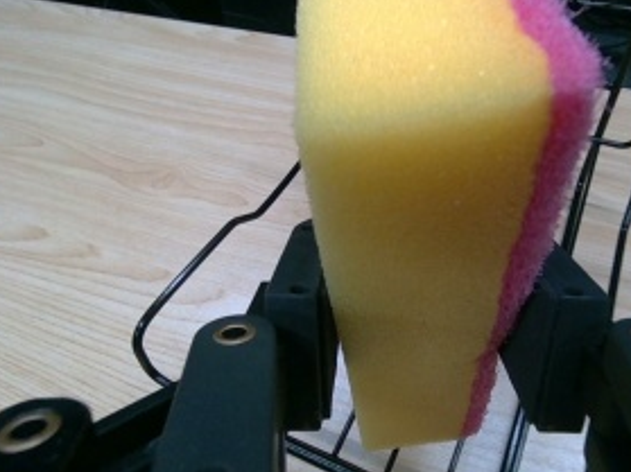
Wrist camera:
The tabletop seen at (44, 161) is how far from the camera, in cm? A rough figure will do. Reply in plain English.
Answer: The tabletop seen at (44, 161) is at a depth of 34 centimetres.
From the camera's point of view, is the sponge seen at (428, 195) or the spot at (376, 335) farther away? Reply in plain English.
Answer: Of the spot at (376, 335) and the sponge seen at (428, 195), the one with the larger depth is the spot at (376, 335).
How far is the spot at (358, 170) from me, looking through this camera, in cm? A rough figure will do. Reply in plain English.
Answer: The distance between the lens and the spot at (358, 170) is 5 centimetres.
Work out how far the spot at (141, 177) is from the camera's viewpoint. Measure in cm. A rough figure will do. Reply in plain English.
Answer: The spot at (141, 177) has a depth from the camera of 32 centimetres.
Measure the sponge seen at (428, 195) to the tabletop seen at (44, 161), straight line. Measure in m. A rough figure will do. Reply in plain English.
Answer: Straight-line distance, the sponge seen at (428, 195) to the tabletop seen at (44, 161): 0.35 metres.
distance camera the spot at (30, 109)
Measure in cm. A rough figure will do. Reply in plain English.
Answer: Along the camera's viewing axis, the spot at (30, 109) is 38 centimetres out.
